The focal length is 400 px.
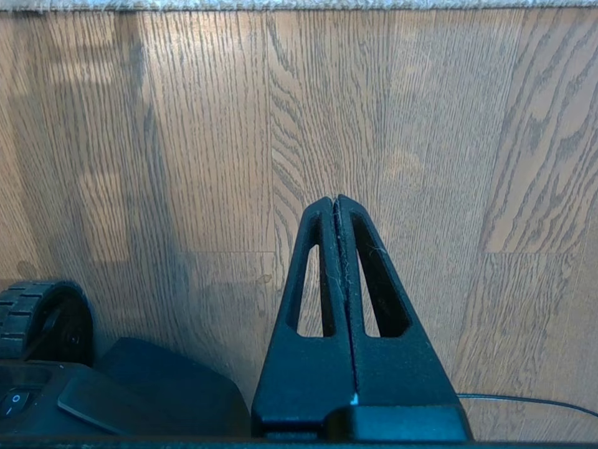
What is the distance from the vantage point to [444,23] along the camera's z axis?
0.388 m

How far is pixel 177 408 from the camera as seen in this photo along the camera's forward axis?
1.486ft

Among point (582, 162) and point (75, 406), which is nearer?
point (75, 406)

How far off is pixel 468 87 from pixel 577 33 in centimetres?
11.0

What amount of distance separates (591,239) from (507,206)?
118 mm

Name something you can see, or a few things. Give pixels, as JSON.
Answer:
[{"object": "thin cable", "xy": [556, 403]}]

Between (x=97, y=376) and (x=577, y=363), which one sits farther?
(x=577, y=363)

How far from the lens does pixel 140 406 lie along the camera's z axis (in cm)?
37.0

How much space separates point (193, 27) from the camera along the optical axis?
40.0cm

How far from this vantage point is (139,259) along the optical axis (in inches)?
20.14

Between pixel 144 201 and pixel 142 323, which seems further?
pixel 142 323

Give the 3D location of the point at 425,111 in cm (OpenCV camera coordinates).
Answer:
(13.3, -11.8, 42.2)

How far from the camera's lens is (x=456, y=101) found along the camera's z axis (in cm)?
41.7

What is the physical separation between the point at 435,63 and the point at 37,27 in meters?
0.401

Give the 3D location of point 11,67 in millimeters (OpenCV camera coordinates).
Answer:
(-301, -165, 421)

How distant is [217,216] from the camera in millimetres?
483

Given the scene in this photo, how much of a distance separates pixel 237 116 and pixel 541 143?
1.082 ft

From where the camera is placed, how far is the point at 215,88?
1.388 ft
